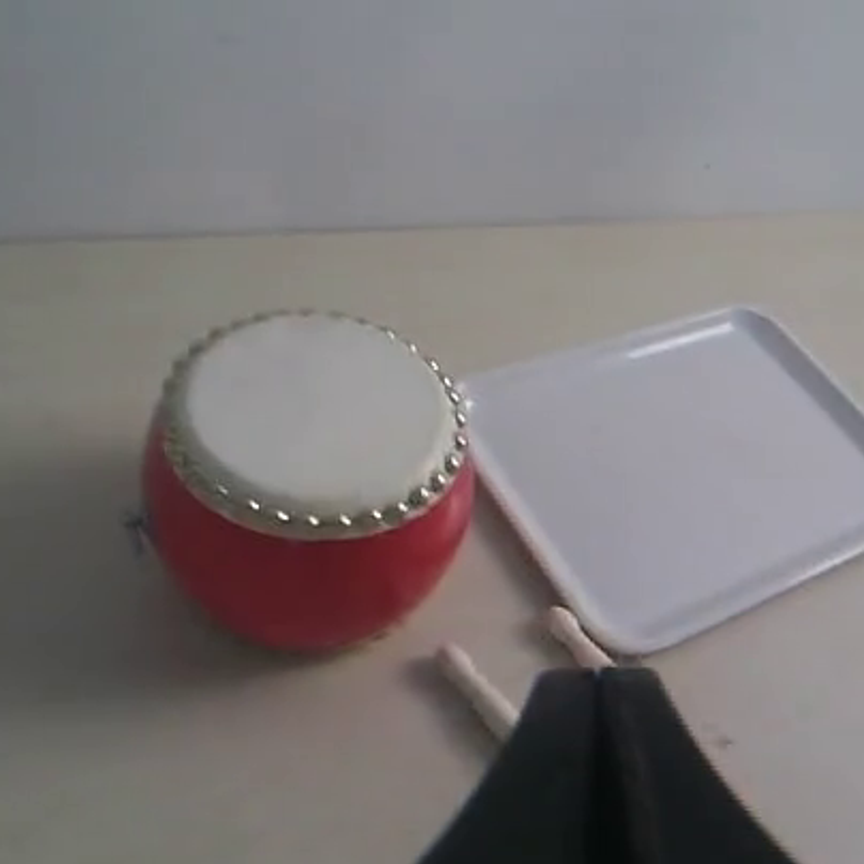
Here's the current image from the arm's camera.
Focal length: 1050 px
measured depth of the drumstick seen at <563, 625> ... 0.508 m
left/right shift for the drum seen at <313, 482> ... Left by 0.107 m
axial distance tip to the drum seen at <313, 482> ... 0.277 m
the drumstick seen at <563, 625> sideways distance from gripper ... Left by 0.013 m
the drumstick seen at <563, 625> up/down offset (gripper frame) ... Down by 0.179 m
